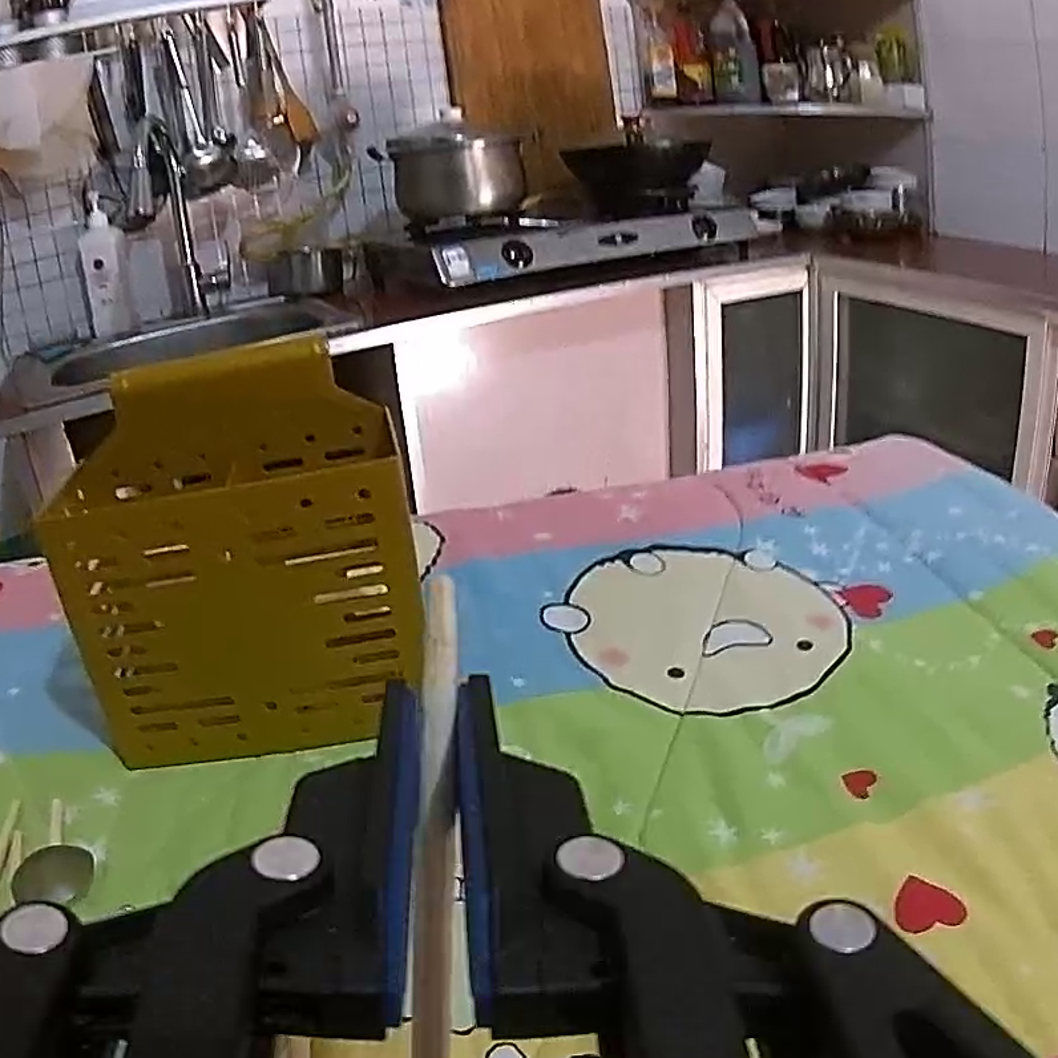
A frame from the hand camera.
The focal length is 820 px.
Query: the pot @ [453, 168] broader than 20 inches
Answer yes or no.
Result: no
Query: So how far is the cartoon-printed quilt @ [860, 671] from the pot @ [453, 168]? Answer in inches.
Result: 48.4 inches
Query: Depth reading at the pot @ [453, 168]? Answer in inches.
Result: 53.7 inches
